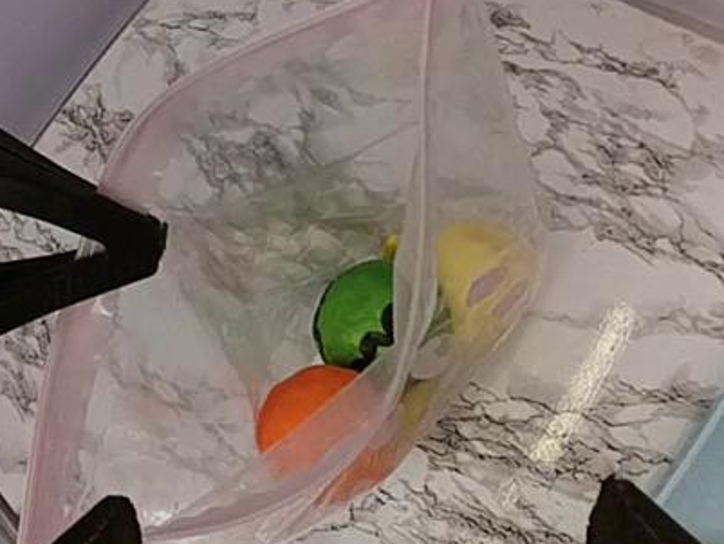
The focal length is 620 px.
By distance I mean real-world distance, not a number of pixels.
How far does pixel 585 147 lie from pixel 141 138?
1.293ft

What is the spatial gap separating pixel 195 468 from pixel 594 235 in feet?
1.165

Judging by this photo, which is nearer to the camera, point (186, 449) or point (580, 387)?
point (580, 387)

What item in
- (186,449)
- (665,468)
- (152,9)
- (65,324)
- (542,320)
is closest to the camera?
(65,324)

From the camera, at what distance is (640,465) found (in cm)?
38.5

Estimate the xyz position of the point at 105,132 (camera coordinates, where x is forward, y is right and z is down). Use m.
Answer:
(0.618, -0.275, -0.145)

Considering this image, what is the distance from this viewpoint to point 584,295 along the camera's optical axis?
17.06 inches

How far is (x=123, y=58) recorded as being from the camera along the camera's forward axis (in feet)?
2.140

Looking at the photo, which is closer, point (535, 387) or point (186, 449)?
point (535, 387)

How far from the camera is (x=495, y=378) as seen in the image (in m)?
0.432

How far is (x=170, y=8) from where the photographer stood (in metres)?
0.660

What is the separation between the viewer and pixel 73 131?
2.087ft

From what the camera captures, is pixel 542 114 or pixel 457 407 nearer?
pixel 457 407

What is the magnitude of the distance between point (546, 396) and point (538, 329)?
4.9 cm

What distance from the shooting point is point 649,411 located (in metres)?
0.395

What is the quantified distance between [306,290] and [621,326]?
0.236 metres

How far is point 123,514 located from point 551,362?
0.376 metres

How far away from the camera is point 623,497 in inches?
3.53

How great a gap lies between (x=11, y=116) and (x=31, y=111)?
0.027 metres

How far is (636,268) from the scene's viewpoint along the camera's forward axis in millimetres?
428

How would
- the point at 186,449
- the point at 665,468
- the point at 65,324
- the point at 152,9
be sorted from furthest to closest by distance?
the point at 152,9 > the point at 186,449 > the point at 665,468 > the point at 65,324

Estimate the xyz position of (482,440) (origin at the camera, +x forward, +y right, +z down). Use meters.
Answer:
(0.421, 0.084, 0.118)

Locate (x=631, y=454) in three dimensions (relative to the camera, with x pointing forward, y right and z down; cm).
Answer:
(38.9, 18.3, 12.7)
